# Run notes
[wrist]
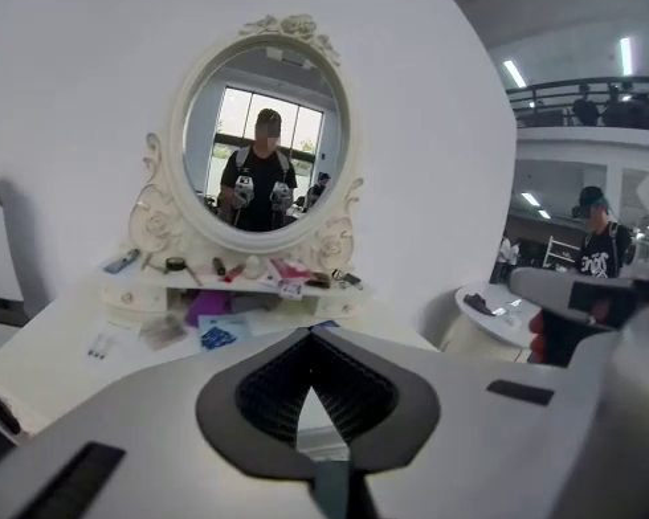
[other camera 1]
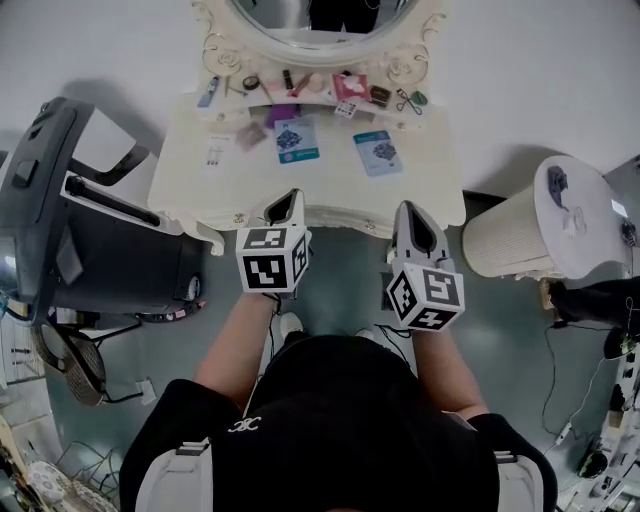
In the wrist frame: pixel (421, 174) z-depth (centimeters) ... 67.5
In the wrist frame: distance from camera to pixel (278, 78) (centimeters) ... 41.1
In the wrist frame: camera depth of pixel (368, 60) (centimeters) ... 44.7
